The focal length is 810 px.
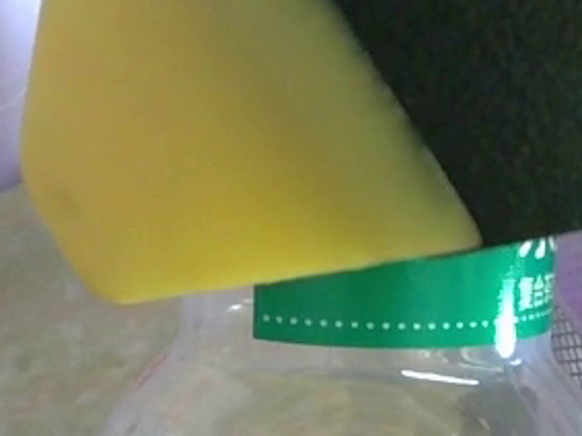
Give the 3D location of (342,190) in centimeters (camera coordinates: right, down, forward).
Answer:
(0.3, -0.2, 4.8)

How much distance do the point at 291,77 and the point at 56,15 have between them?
0.062 feet

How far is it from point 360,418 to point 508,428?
0.014 metres

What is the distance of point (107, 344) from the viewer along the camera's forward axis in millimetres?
472

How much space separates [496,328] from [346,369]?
1.5 centimetres

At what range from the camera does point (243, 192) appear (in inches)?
2.05

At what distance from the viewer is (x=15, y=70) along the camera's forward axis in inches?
22.14

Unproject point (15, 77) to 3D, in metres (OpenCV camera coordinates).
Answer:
(-0.188, -0.096, 0.565)

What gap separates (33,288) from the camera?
0.504 meters

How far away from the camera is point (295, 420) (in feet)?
0.242

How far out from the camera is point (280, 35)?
4.6cm

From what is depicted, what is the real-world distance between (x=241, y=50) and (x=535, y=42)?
17 millimetres

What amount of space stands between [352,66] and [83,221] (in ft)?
0.094

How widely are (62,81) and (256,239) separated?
1.8cm

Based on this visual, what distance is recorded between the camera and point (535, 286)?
0.263ft

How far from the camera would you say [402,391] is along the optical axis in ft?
0.244

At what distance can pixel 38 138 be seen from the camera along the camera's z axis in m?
0.064

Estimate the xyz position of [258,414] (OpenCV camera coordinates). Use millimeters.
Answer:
(-3, 18, 75)
